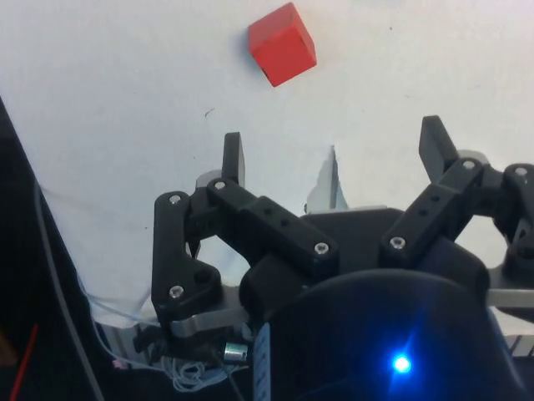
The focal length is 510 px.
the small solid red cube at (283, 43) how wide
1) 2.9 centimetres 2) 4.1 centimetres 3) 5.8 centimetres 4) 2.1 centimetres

3

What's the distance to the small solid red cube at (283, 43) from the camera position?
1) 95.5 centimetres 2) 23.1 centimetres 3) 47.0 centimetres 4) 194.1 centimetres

3

